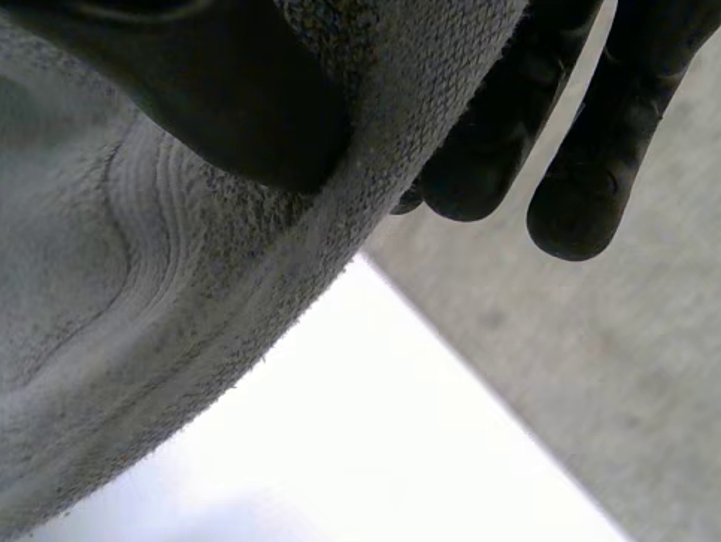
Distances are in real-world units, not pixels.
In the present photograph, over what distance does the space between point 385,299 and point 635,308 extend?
31.0 centimetres

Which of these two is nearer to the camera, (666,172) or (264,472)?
(264,472)

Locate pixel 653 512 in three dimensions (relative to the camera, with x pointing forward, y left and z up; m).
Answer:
(0.677, -0.343, -0.284)

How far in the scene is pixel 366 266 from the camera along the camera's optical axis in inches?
32.56

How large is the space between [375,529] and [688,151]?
50.6 cm

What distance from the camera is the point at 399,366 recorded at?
0.694 meters

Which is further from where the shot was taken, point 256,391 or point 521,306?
point 521,306

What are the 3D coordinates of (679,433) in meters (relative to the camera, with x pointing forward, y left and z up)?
(0.653, -0.363, -0.185)

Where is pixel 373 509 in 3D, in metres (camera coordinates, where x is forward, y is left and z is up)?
(0.516, -0.012, -0.208)

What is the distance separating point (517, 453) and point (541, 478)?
0.126ft

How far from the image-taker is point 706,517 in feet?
2.120

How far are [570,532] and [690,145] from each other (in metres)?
0.443

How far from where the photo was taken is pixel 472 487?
0.606 m

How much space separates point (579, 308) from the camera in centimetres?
69.9

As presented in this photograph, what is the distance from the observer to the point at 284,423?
0.530 meters

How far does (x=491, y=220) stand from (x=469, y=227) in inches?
1.26

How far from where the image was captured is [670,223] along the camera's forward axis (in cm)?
63.8

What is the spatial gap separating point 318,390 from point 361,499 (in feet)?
0.378

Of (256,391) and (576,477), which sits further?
(576,477)

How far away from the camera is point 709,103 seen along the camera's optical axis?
607 mm

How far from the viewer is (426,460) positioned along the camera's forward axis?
60.0 centimetres
